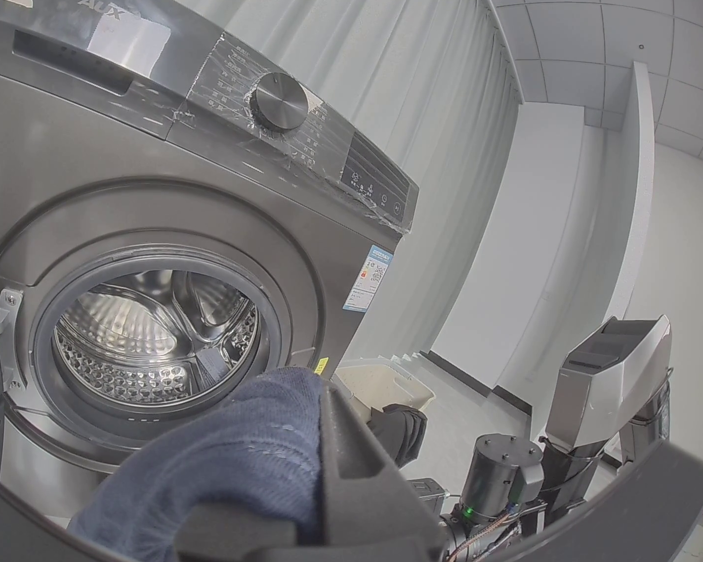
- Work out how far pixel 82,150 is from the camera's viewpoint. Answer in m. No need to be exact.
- 0.1 m
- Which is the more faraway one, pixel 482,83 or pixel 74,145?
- Pixel 482,83
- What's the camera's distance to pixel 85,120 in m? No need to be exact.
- 0.1 m
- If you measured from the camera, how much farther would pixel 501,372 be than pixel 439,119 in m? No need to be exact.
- 0.8 m
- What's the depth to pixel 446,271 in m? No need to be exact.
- 2.0 m
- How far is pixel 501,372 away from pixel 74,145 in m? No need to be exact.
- 2.7 m
